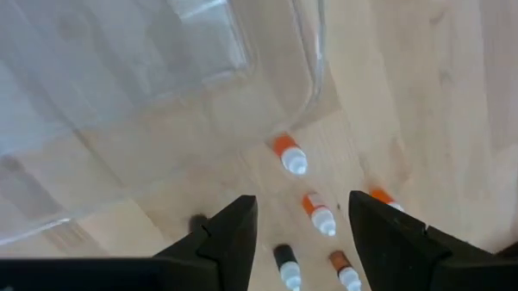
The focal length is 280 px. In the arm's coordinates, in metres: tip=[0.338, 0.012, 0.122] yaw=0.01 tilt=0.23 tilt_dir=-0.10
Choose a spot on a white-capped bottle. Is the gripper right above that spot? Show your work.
White-capped bottle: at (321, 215)
Going straight down, the gripper lands at: (253, 119)
Error right in the picture ≈ 0.053 m
Error up in the picture ≈ -0.084 m
Picture right, in the arm's axes = (cos(yaw), sin(yaw)) = (cos(0.01), sin(0.01)) = (1.000, 0.010)
Picture up, in the arm's axes = (-sin(yaw), cos(yaw)) = (-0.010, 1.000)
Move = error right × picture right + error up × picture up = 0.053 × (1.000, 0.010) + (-0.084) × (-0.010, 1.000) = (0.054, -0.083) m
Goal = tip + move = (0.338, 0.012) + (0.054, -0.083) = (0.392, -0.071) m
Length of the move = √(0.054² + (-0.083)²) = 0.099 m
Lined up (within 0.02 m)? 0.099 ≥ 0.02, so no
